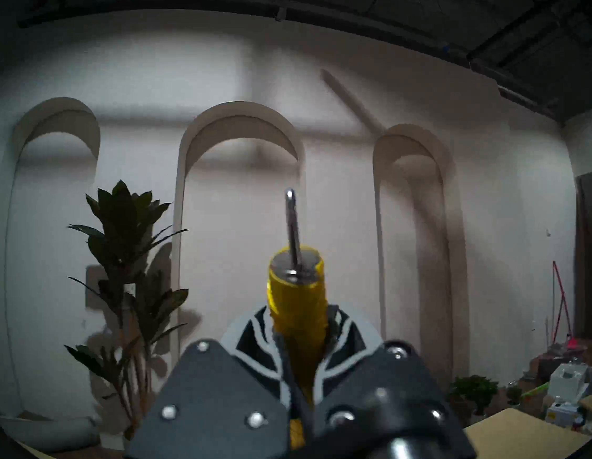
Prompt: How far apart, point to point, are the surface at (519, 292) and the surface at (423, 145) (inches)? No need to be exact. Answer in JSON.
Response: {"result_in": 62}

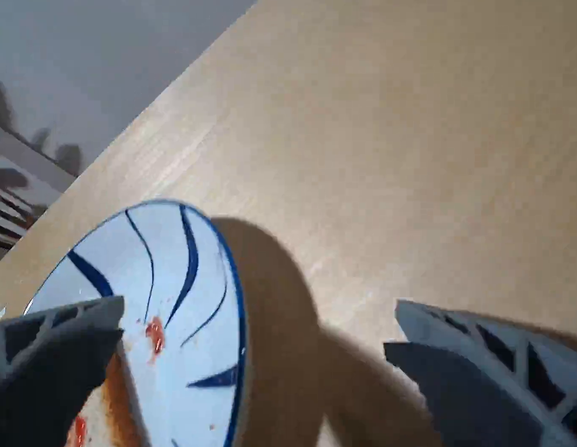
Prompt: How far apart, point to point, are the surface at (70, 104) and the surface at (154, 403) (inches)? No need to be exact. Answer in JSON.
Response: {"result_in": 66}

